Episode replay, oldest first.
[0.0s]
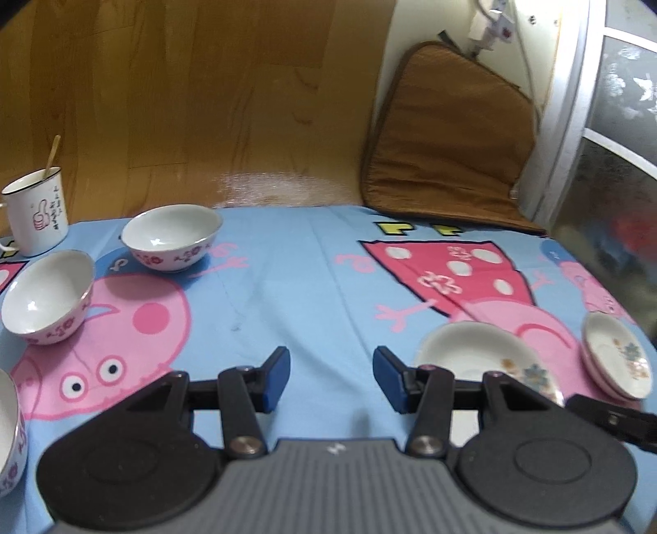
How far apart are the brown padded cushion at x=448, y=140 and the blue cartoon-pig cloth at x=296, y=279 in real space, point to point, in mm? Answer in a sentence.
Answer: In the real scene, the brown padded cushion at x=448, y=140 and the blue cartoon-pig cloth at x=296, y=279 are separated by 375 mm, point to point.
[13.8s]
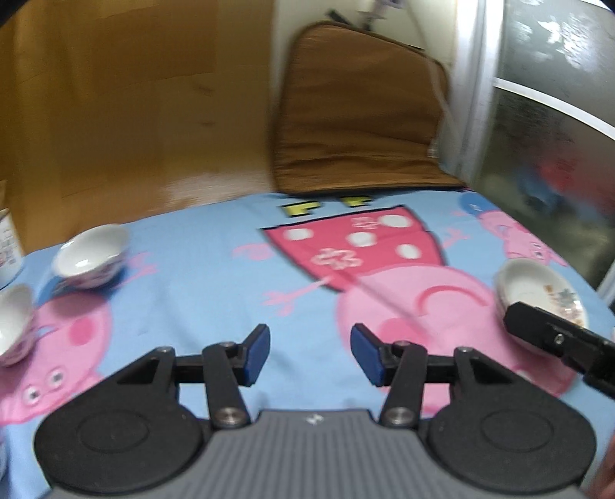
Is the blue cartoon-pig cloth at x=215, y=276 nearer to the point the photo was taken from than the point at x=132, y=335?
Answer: no
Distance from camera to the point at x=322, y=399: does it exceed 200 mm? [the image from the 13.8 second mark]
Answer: no
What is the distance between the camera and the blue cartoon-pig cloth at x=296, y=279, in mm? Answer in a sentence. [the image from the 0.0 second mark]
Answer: Along the camera's viewing axis, the blue cartoon-pig cloth at x=296, y=279 is 261 mm out.
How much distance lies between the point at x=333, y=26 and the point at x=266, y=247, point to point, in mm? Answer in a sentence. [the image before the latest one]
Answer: Measured point to point, the point at x=333, y=26 and the point at x=266, y=247 are 315 mm apart.
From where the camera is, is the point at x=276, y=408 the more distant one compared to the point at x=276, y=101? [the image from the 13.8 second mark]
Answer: no
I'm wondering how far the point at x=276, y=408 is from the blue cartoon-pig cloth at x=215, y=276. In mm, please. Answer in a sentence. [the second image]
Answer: The segment joining the blue cartoon-pig cloth at x=215, y=276 and the point at x=276, y=408 has a length of 142 mm.
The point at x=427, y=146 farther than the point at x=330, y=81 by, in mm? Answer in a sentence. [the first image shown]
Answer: Along the optical axis, the point at x=427, y=146 is offset behind the point at x=330, y=81 by 87 mm.
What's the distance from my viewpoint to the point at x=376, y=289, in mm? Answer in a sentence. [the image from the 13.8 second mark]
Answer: Relative to the camera, the point at x=376, y=289 sits at a depth of 253 mm.
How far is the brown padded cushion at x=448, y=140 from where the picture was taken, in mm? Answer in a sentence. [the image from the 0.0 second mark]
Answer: The brown padded cushion at x=448, y=140 has a depth from the camera of 450 mm.
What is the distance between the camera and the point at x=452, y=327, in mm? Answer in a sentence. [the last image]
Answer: The distance between the lens and the point at x=452, y=327 is 221 mm.
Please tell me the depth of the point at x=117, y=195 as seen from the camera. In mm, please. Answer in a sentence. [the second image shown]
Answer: The distance from the camera to the point at x=117, y=195 comes out to 353 mm.
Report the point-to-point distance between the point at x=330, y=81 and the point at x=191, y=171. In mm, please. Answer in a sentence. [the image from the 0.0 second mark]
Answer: The point at x=330, y=81 and the point at x=191, y=171 sit about 231 mm from each other.
